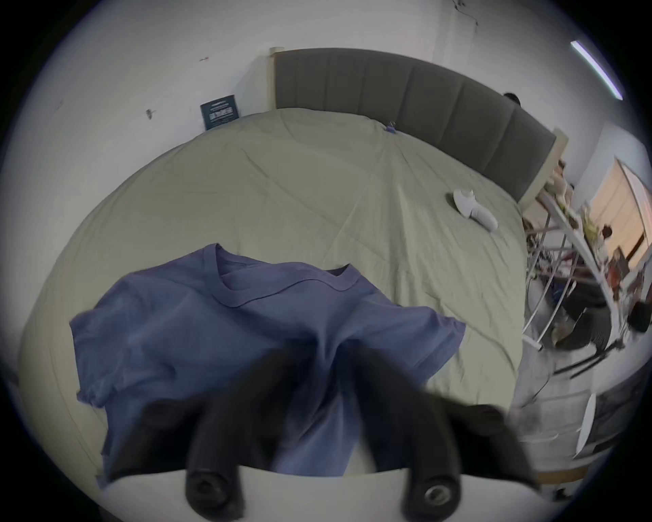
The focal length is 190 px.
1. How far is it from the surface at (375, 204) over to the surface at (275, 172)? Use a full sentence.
The 3D distance between the surface at (375, 204) and the surface at (275, 172) comes to 0.206 meters.
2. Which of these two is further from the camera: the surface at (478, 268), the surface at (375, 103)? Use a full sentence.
Ranking the surface at (478, 268) and the surface at (375, 103) by depth, the farther comes out as the surface at (375, 103).
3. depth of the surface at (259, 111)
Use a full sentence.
Measured from the camera, the surface at (259, 111) is 0.764 meters away.
